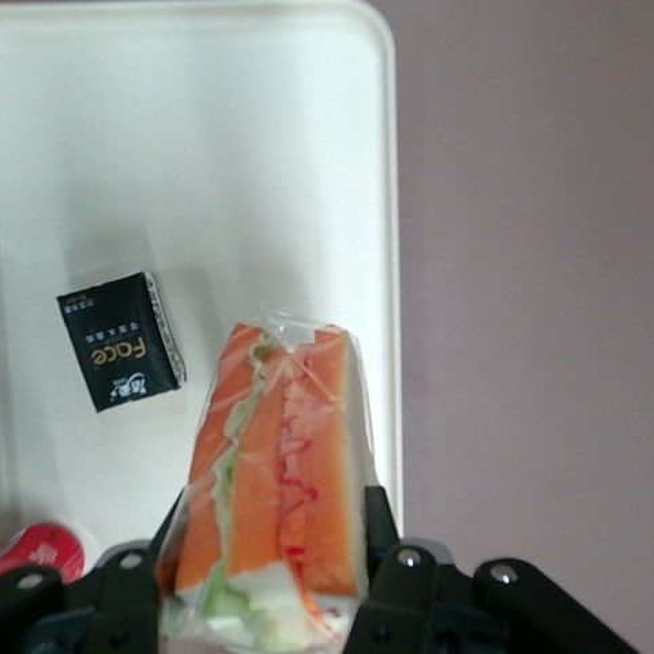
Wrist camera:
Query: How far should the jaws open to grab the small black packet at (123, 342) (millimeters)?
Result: about 55 millimeters
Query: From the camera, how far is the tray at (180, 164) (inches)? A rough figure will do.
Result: about 13 inches
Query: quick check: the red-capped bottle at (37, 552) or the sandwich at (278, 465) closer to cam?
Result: the sandwich
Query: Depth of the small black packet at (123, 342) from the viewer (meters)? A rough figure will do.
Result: about 0.31 meters
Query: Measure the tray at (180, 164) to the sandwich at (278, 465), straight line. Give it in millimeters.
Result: about 250 millimeters
